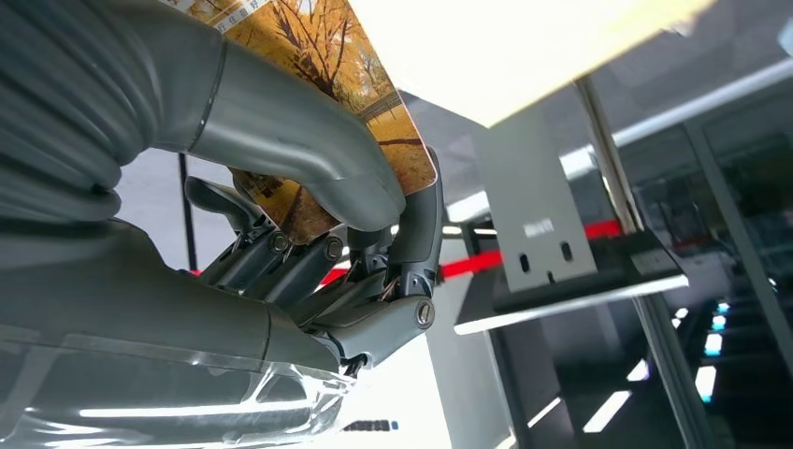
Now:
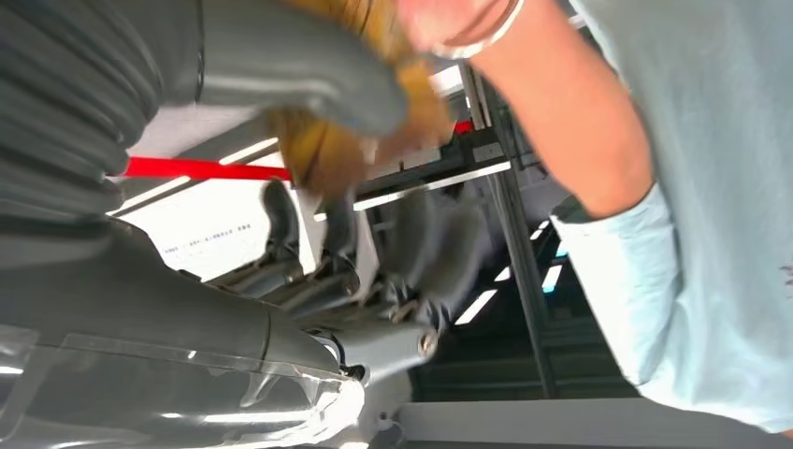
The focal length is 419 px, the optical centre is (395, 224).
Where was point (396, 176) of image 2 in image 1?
[543, 289]
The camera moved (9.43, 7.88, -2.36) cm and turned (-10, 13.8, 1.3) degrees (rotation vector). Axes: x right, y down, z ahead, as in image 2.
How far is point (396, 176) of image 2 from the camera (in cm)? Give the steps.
Match in image 1: (543, 289)
Lens distortion: small
Without the rotation = (543, 289) rotated by (10, -13.8, -1.3) degrees = (436, 212)
Parallax in x = 436 - 396 = 40 px
Pixels from centre = 436 - 395 = 41 px
Depth = (focal length × move right - pixels from centre × move ahead) / parallax = (419 × 9.43 - 41 × (-2.36)) / 40 = (3951.17 - (-96.76)) / 40 = 4047.93 / 40 = 101.2 cm
